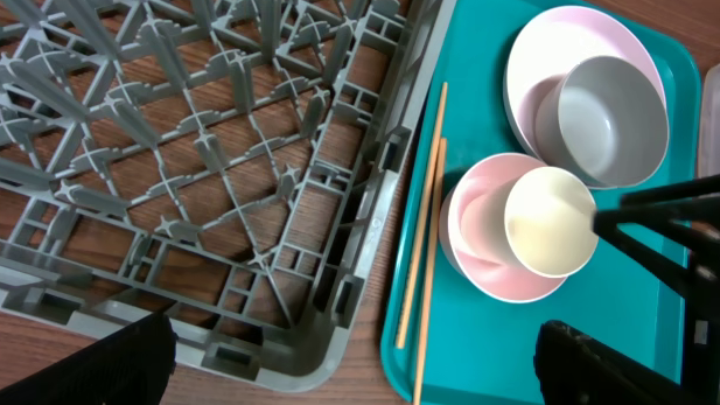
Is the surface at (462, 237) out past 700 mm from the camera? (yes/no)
no

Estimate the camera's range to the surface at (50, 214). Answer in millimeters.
263 mm

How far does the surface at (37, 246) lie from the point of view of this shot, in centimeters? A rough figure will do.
26 cm

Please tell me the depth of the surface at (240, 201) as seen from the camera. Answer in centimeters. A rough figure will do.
30 cm

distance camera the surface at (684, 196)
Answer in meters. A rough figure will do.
0.23 m

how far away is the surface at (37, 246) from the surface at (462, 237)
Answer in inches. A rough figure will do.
12 in

